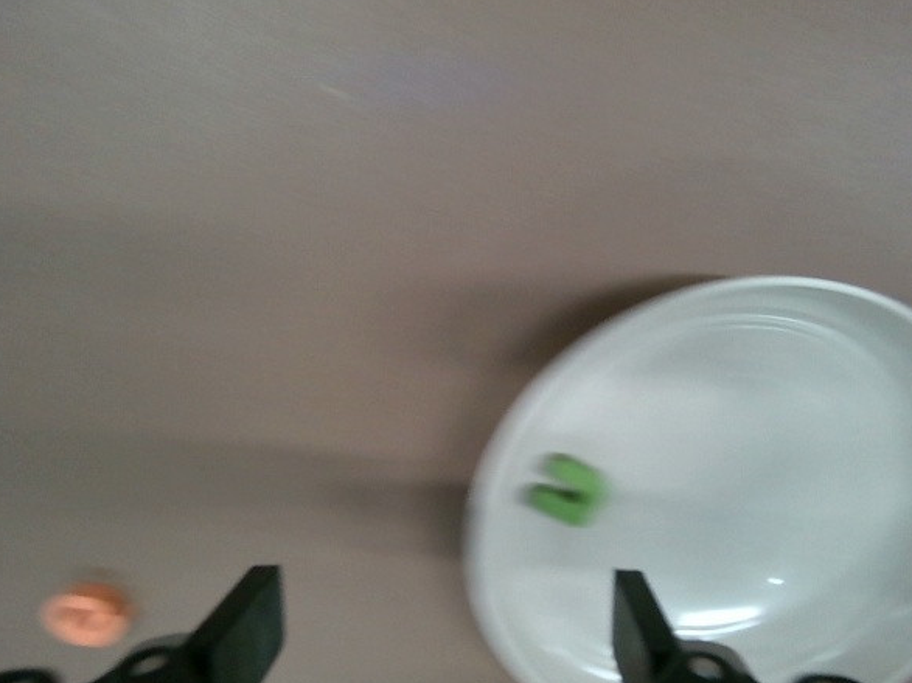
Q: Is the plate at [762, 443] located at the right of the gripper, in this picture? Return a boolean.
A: true
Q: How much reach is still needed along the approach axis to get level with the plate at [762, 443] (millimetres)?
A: 67
